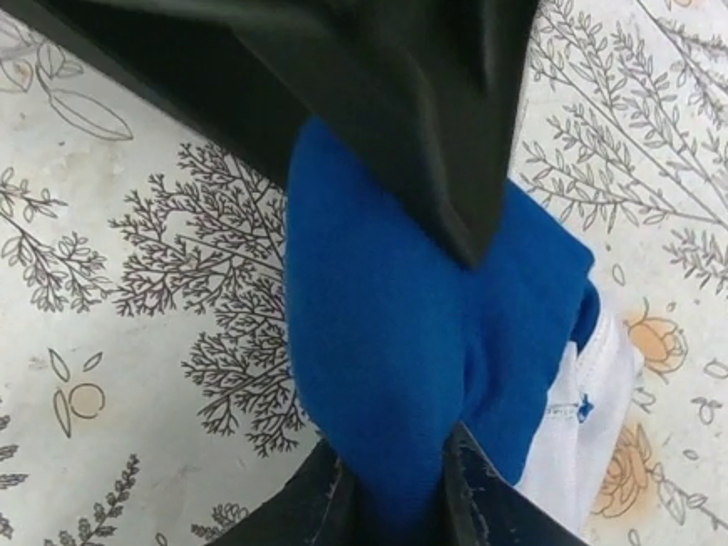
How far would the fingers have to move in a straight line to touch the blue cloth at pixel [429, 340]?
0.034 metres.
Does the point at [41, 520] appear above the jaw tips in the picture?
No.
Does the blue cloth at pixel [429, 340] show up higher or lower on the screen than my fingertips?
Higher.
